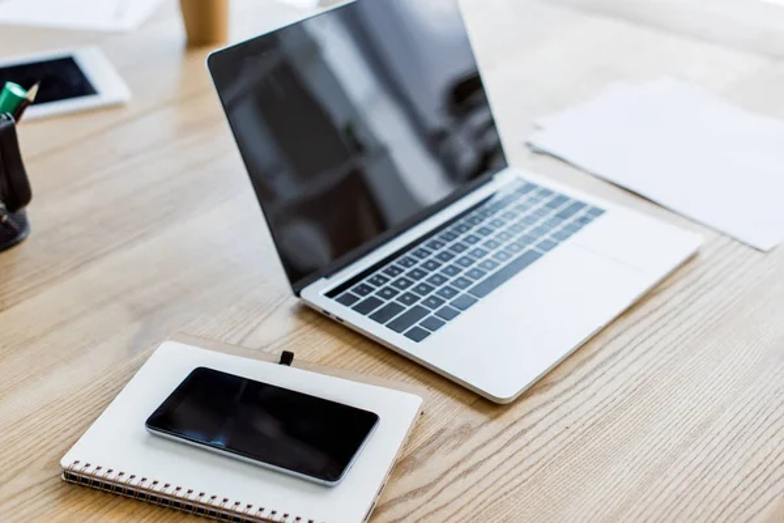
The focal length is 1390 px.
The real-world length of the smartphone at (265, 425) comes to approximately 0.147 metres.
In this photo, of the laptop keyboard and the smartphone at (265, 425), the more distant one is the laptop keyboard.
